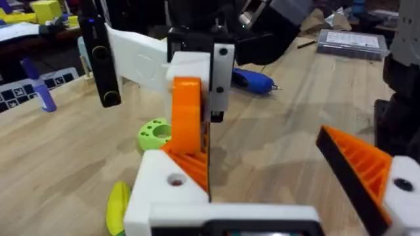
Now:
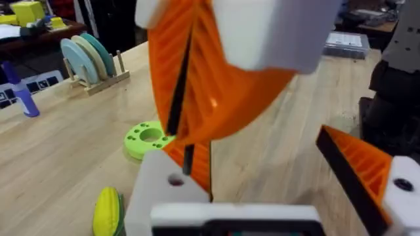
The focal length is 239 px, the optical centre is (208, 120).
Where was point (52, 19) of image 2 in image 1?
[69, 17]
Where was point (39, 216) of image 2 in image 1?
[55, 206]
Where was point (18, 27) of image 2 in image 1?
[37, 25]
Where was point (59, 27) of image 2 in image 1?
[76, 25]
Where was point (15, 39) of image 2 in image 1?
[34, 37]
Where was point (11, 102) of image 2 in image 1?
[29, 97]
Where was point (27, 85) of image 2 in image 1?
[45, 81]
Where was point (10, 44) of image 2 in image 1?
[28, 41]
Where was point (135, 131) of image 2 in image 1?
[148, 127]
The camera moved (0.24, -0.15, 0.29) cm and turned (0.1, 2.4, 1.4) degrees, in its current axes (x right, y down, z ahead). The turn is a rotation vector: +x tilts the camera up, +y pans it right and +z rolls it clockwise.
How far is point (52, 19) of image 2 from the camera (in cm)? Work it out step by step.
Same point in image 1: (69, 17)
Lens distortion: small
Without the rotation = (69, 17) rotated by (-0.1, -2.4, -1.4) degrees = (53, 18)
Shift in x = 53 - 52 = 1 px, too small to triangulate
Estimated depth ≈ 141.0 cm
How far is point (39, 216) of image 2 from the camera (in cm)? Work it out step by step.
Same point in image 1: (55, 206)
Lens distortion: small
Without the rotation = (55, 206) rotated by (-0.1, -2.4, -1.4) degrees = (43, 213)
Shift in x = 43 - 39 = 4 px, too small to triangulate
Estimated depth ≈ 31.5 cm
